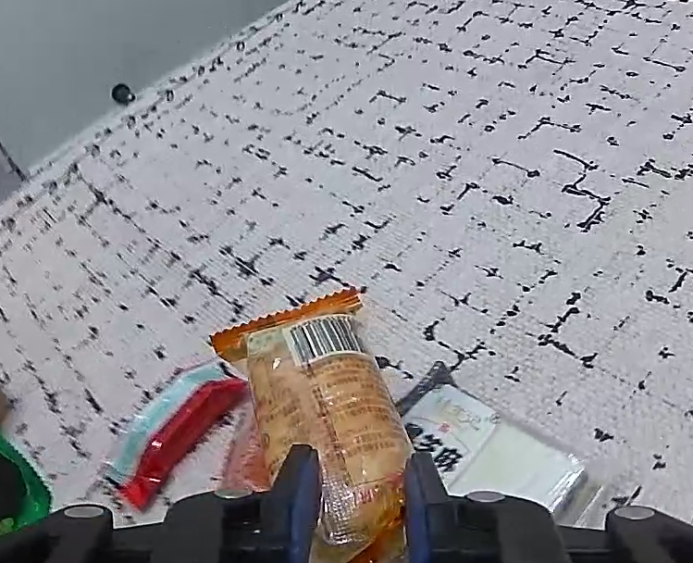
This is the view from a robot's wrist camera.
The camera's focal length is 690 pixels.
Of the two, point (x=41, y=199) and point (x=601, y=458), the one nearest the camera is point (x=601, y=458).
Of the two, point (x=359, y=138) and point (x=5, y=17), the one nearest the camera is point (x=359, y=138).
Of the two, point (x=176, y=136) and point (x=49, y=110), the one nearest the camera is point (x=176, y=136).
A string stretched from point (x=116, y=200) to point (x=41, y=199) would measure 8 centimeters.
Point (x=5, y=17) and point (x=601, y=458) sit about 138 centimeters from each other.
